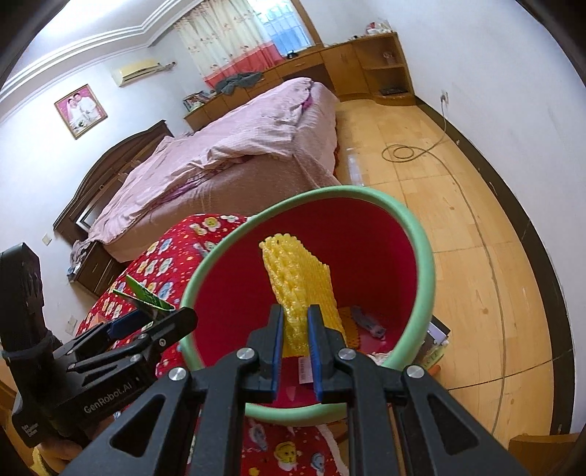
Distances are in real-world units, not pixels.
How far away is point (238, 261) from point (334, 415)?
21.6cm

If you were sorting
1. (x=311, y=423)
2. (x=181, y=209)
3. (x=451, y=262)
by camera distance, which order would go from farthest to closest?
1. (x=181, y=209)
2. (x=451, y=262)
3. (x=311, y=423)

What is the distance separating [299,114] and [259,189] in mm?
437

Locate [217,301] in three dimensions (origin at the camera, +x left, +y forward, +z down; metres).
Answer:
(0.092, 0.255, 0.056)

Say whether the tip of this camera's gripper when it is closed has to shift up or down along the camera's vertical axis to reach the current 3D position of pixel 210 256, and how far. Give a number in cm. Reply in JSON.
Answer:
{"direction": "up", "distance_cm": 3.5}

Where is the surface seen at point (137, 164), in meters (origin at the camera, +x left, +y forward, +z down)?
(1.844, 2.029, -1.059)

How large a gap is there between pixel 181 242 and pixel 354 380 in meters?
0.383

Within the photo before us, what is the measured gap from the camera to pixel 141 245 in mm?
1301

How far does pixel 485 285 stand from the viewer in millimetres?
562

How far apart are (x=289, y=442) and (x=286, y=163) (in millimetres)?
764

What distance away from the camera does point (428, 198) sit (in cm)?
90.5

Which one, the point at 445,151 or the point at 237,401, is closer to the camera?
the point at 237,401

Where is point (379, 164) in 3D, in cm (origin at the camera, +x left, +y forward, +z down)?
(-52.0, 122.2, -54.5)

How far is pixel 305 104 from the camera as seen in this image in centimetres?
106.0

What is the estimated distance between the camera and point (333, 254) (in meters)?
0.301

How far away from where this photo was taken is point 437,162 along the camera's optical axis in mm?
1033

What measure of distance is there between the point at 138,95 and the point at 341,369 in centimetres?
370.4

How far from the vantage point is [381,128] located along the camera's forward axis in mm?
1533

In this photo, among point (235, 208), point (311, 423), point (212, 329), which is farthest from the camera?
point (235, 208)

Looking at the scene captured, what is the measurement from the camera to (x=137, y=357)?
0.278ft

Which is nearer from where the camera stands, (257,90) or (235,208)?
(235,208)

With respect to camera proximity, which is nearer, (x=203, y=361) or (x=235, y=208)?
(x=203, y=361)

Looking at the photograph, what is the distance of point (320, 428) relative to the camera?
230 millimetres

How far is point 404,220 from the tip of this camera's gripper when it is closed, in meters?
0.117

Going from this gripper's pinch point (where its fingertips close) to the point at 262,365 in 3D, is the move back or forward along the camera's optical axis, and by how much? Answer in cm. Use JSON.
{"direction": "back", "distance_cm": 5.7}

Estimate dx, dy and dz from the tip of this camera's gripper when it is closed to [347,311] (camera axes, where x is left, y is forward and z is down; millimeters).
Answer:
(-94, 253, 64)

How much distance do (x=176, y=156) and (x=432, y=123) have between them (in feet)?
7.001
